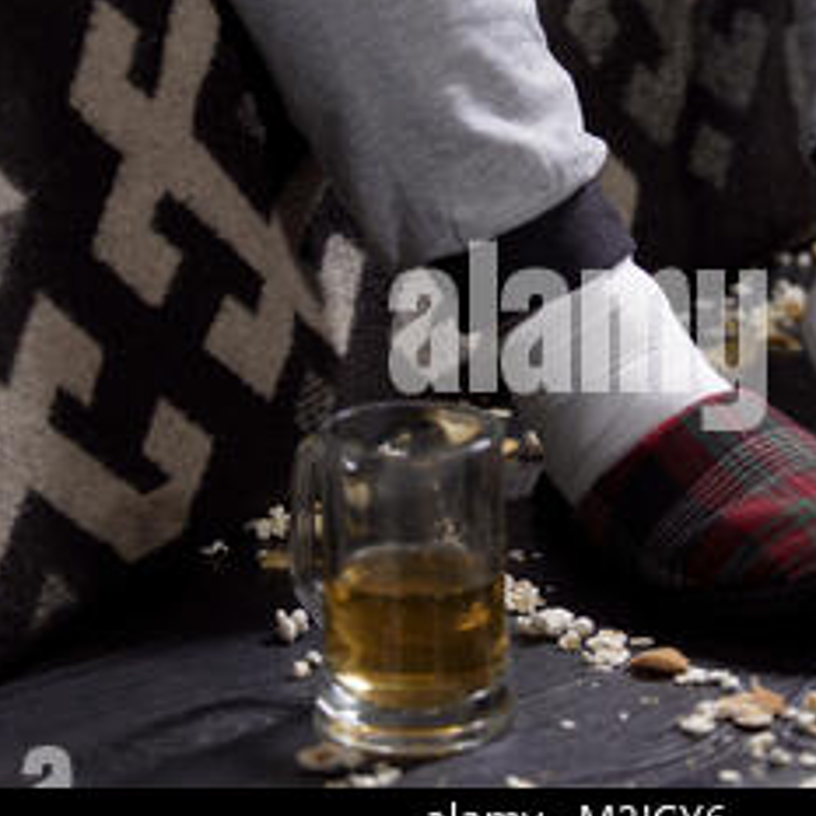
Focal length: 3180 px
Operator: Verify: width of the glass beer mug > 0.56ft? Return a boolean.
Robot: false
